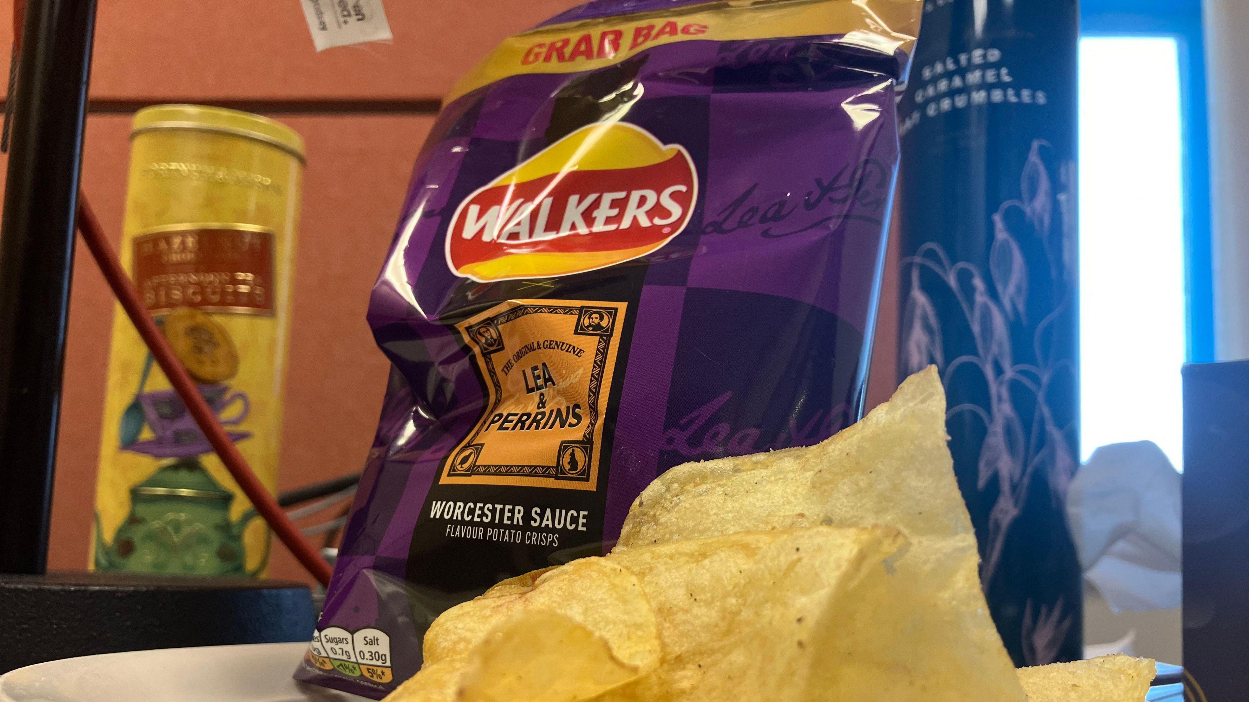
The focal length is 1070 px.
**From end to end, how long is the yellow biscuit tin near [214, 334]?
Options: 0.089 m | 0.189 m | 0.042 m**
0.189 m

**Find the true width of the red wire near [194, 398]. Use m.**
0.006 m.

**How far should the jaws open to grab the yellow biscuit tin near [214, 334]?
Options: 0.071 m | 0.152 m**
0.071 m

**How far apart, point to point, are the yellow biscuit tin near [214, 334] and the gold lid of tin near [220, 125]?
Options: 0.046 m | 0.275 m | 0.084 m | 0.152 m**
0.084 m

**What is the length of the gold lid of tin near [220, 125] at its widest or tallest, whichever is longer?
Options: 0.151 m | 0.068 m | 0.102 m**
0.068 m

